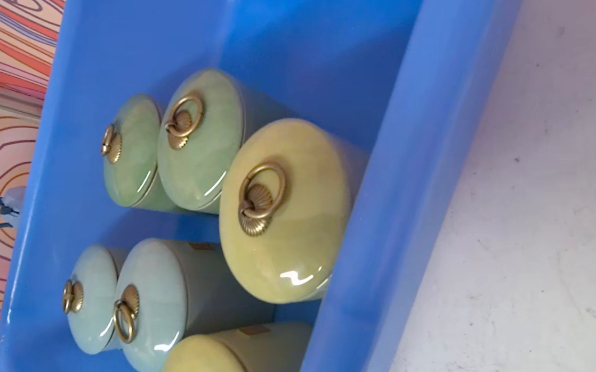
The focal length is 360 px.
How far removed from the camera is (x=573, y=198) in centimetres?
17.5

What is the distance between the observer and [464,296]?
0.20 metres

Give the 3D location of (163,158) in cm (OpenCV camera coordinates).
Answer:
(-8.6, -1.5, 22.9)

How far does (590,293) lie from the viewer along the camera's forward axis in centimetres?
16.4

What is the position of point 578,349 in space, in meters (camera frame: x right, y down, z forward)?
(0.128, 0.071, 0.163)

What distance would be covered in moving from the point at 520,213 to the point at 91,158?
326 mm

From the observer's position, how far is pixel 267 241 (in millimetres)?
141

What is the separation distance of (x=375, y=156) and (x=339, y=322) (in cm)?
5.0

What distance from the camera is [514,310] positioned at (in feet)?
0.59

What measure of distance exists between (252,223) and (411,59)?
3.12 inches

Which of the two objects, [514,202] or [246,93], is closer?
[514,202]

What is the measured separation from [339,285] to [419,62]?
0.224 feet

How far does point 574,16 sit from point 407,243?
161 millimetres

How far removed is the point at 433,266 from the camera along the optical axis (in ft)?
0.68

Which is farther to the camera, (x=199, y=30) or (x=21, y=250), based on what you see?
(x=199, y=30)

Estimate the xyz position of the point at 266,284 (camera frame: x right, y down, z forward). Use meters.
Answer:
(-0.013, 0.038, 0.142)

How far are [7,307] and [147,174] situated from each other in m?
0.17

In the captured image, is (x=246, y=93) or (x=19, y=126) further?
(x=19, y=126)

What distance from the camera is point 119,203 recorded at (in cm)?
26.0

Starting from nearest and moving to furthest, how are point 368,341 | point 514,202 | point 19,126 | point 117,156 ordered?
1. point 368,341
2. point 514,202
3. point 117,156
4. point 19,126

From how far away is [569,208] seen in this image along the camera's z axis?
0.17 metres

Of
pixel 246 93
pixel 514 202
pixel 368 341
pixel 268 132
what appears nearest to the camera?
pixel 368 341

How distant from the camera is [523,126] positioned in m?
0.19
